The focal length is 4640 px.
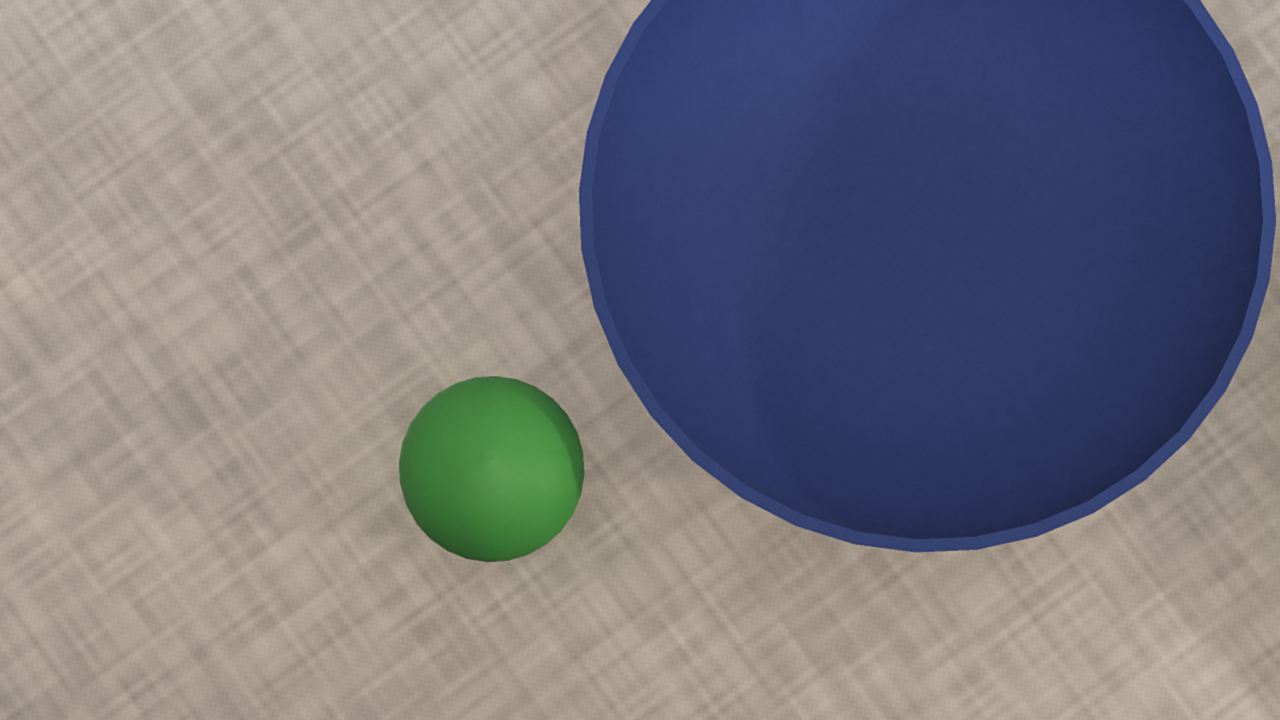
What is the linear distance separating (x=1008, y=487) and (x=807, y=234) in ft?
0.259

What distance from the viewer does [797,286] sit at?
1.094 meters

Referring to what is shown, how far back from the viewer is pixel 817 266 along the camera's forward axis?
3.592ft

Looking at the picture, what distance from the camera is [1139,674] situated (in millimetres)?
1084

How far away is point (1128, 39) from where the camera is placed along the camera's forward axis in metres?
1.085

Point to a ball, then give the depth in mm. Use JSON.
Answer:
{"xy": [491, 468], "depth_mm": 1048}

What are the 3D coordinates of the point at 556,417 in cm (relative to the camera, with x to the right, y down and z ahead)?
(-1.9, 1.3, 105.9)

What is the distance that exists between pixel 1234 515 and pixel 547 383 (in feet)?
0.539

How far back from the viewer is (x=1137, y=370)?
1.079 metres

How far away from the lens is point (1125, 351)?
1083 millimetres

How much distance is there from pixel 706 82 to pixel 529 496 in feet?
0.364

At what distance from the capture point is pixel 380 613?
1.085 meters

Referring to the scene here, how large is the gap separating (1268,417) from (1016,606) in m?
0.075

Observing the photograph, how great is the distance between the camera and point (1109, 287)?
1.092m

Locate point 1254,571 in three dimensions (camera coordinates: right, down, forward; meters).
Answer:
(0.144, 0.050, 1.088)
